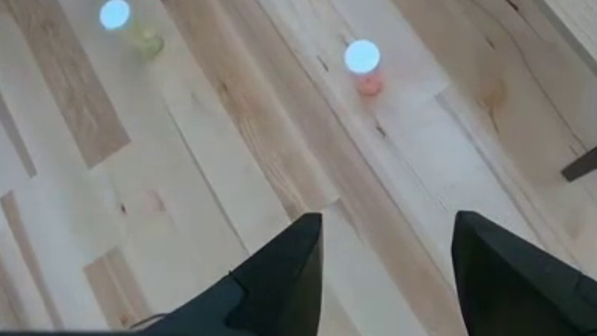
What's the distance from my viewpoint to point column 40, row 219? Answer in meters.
Depth: 0.466 meters.

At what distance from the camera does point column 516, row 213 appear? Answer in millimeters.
About 375 millimeters.

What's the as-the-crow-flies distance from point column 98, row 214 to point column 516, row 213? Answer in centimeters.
35.4 centimeters

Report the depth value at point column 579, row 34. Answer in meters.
The camera is 0.244 meters from point column 579, row 34.

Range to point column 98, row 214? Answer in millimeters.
Somewhere near 454 millimeters.

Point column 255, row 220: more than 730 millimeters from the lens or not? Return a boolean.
False

